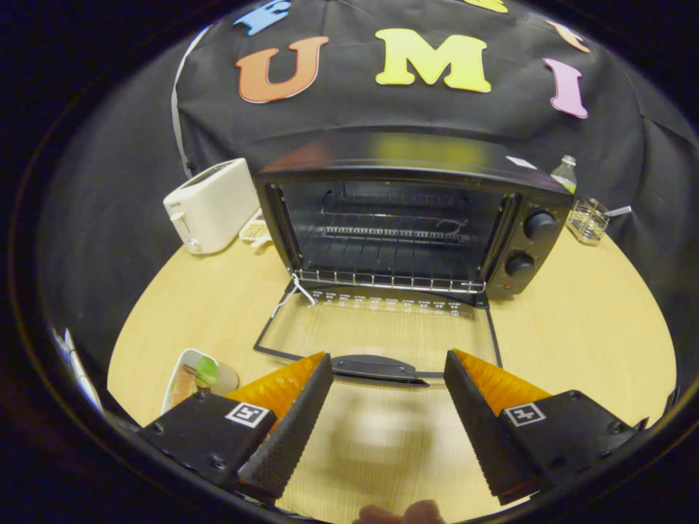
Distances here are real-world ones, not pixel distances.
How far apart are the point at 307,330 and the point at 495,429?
259 mm

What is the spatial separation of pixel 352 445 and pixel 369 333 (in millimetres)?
154

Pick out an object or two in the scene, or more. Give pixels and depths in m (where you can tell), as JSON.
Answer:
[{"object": "white toaster", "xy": [210, 205], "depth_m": 0.395}, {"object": "toaster oven", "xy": [408, 218]}, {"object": "wire basket", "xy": [587, 220]}, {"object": "wire rack", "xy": [392, 280]}, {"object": "small white plate", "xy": [194, 355]}, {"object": "bottle", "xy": [564, 173], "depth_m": 0.297}]

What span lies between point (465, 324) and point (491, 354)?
0.056 meters

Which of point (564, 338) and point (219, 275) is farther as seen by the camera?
point (219, 275)

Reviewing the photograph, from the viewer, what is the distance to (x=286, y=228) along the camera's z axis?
28.2 cm

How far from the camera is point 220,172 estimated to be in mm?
408

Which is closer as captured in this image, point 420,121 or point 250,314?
point 250,314

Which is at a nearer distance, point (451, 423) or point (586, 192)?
point (451, 423)

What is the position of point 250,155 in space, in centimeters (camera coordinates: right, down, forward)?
(-34.8, -40.7, 68.1)

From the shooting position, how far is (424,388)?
208 millimetres

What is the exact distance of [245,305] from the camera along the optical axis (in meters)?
0.337

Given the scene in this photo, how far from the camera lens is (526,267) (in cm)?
21.3

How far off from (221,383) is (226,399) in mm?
181

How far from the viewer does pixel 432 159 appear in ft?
0.702

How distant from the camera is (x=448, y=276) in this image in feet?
0.944

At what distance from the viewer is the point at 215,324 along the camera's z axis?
31.0 cm

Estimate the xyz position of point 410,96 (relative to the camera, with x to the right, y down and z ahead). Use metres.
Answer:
(0.144, -0.555, 0.513)
